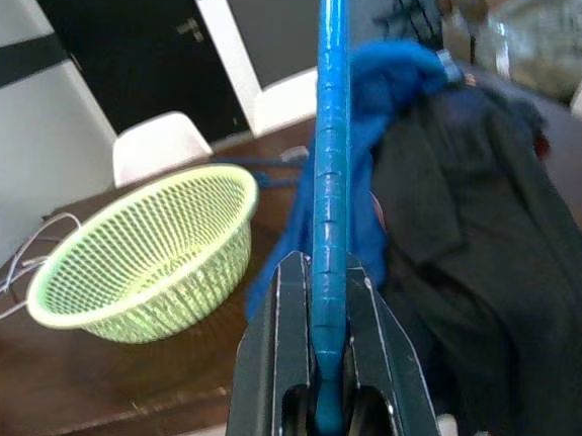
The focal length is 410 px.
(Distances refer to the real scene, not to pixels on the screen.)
Q1. Length of the straight line joining point (559, 306) and point (141, 418)?
A1. 377 mm

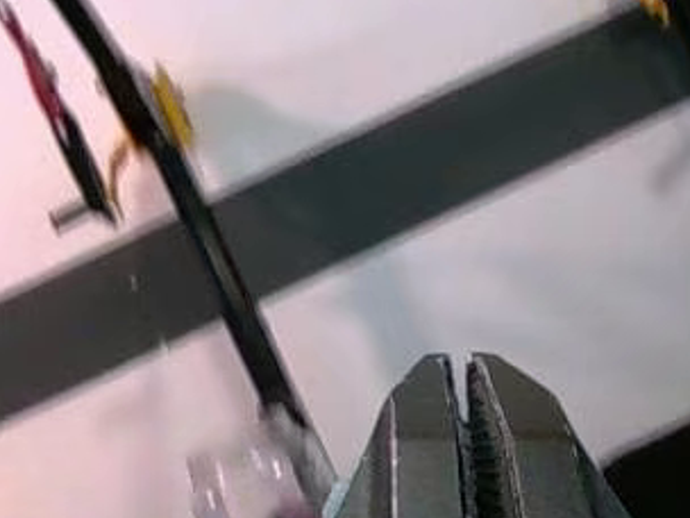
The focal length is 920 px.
Q2. Length of the straight line joining point (520, 437) and point (475, 464)?
A2. 5 mm

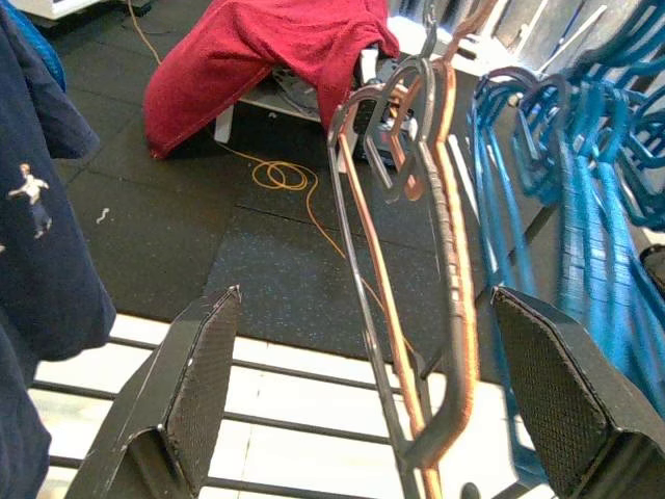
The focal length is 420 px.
Q3. Length of the straight line joining point (258, 61) and point (253, 300)?
A3. 644 mm

